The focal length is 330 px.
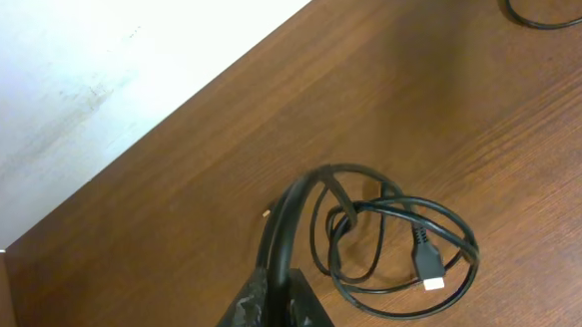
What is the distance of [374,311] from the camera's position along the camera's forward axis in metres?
0.411

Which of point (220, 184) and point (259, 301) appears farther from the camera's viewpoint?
point (220, 184)

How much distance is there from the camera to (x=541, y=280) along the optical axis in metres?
0.375

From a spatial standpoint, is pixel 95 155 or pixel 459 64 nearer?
pixel 459 64

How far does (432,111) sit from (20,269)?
0.808 metres

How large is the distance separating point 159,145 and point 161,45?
7.40 inches

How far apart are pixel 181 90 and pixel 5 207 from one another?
386 mm

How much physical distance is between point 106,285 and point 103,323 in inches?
2.38

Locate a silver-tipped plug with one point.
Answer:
(432, 282)

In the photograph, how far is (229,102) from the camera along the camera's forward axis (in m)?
0.592

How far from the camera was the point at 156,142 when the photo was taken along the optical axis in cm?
61.5

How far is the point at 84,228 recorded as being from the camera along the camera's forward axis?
1.974 feet

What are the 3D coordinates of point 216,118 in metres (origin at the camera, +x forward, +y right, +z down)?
(0.590, -0.137, -0.082)

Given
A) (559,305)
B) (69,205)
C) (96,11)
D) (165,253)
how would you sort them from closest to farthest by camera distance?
(559,305)
(96,11)
(165,253)
(69,205)

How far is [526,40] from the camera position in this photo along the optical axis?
468 millimetres

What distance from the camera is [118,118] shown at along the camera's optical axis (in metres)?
0.565

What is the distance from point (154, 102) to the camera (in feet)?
1.915

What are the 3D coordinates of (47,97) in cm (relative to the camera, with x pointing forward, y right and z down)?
(46.8, -36.1, -9.8)

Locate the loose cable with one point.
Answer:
(547,27)
